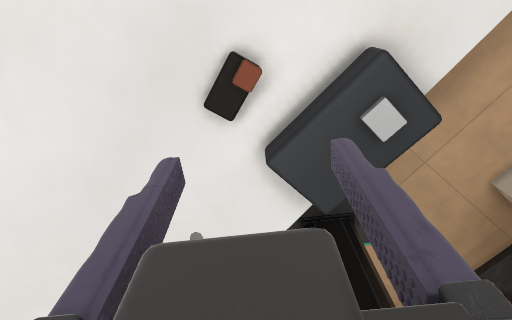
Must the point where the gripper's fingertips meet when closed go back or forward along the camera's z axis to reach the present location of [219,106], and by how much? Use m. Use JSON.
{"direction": "forward", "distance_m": 0.276}

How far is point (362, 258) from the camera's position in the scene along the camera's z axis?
3.192 feet

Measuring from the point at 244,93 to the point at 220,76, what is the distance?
0.133 feet

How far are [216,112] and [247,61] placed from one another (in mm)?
88

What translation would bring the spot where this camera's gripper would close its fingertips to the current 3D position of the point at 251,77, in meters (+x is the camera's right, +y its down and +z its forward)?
(-0.006, -0.111, 0.242)

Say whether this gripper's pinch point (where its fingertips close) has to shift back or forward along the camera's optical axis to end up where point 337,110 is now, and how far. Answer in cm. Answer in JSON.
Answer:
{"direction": "forward", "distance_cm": 24.4}

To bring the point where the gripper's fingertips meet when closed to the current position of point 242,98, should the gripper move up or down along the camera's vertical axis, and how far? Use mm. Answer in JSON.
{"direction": "up", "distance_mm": 89}

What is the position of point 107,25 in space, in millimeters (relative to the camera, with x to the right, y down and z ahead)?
(-200, -181, 416)

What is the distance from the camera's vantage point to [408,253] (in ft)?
0.279

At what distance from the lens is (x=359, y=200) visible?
0.399 ft

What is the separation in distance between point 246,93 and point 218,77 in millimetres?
45

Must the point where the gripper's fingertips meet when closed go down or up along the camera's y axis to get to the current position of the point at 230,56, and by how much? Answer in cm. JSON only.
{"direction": "up", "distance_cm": 14.1}

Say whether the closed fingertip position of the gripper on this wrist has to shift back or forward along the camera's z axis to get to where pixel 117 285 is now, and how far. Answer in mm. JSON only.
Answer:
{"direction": "back", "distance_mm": 79}

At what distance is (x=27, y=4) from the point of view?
403mm

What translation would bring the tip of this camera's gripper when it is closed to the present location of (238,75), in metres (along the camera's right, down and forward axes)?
(-0.023, -0.113, 0.241)

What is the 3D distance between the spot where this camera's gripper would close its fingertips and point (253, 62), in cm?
29.9

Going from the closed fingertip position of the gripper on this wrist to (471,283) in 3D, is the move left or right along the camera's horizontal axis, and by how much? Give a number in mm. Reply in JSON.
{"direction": "right", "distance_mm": 50}

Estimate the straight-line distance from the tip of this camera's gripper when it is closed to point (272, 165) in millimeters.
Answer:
278

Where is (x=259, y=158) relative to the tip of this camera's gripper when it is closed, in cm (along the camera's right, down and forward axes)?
(0.6, -0.4, 33.8)

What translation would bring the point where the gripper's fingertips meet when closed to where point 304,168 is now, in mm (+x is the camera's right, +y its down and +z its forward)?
(70, 11, 280)
